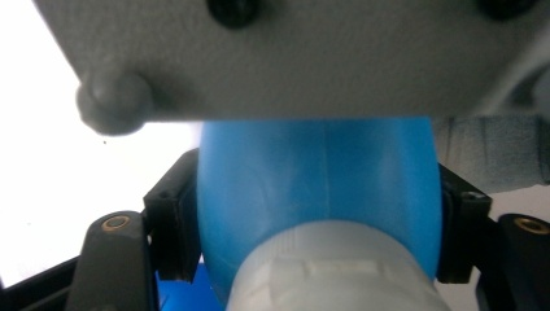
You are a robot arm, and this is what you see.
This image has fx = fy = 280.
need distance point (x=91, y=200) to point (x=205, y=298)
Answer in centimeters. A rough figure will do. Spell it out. Sixteen centimetres
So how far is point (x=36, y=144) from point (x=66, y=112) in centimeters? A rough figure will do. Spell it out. Five centimetres
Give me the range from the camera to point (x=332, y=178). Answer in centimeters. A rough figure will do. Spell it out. Seven centimetres
